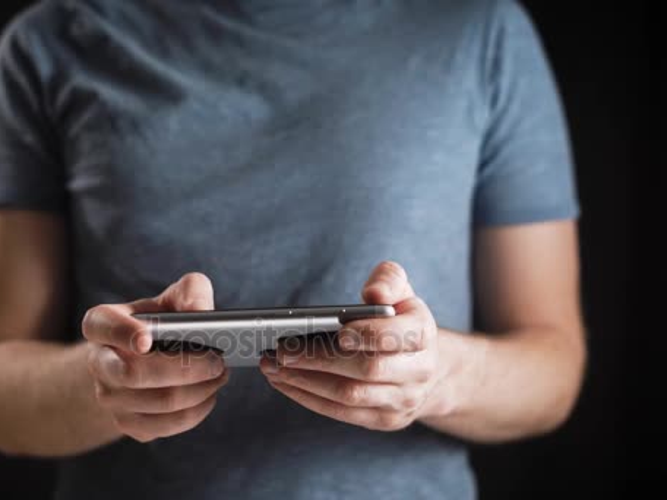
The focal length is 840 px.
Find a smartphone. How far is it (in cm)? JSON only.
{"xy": [250, 328], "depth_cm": 50.4}
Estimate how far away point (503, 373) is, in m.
0.70
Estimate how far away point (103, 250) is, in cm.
74.4
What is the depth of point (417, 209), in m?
0.72
